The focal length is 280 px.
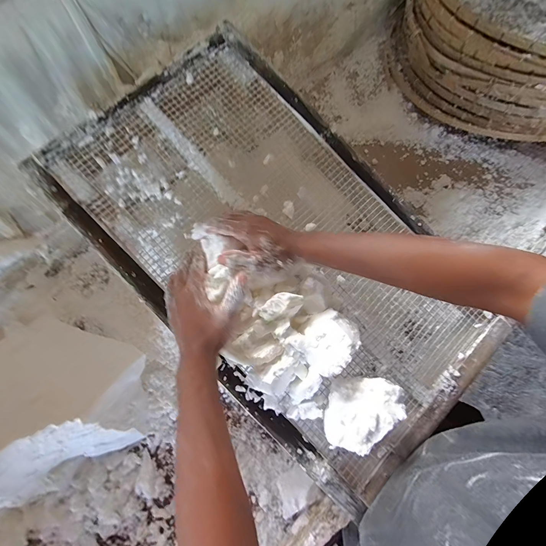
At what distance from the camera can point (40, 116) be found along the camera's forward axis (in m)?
0.561

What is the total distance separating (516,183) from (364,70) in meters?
0.544

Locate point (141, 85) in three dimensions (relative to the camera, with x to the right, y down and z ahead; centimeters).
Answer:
(-22.0, -31.2, 46.9)

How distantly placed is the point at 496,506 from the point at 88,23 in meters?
0.902

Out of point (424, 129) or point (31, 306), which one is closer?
point (31, 306)

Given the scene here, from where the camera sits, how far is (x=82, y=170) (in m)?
0.447

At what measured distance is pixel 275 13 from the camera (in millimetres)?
678

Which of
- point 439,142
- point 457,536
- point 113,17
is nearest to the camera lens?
point 457,536

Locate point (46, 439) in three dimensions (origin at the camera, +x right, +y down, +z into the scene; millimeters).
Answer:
(-378, 277, 469)

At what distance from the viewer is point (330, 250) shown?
0.380 m

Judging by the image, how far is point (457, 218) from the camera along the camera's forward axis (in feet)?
2.248

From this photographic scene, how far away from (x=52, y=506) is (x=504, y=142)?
1.342 m

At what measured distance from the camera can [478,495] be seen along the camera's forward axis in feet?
0.772

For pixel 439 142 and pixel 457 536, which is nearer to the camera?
pixel 457 536

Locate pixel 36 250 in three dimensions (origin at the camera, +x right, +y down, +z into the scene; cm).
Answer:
(-52.1, -4.9, 62.0)

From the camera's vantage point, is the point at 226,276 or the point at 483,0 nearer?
the point at 226,276

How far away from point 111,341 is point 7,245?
0.306 meters

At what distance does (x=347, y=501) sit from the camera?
408mm

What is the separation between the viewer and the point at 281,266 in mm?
392

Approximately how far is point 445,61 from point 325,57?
0.317 meters

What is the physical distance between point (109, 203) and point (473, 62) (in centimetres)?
85.7

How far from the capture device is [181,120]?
1.569ft

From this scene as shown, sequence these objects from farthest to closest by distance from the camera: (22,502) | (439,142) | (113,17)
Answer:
(439,142) > (113,17) > (22,502)
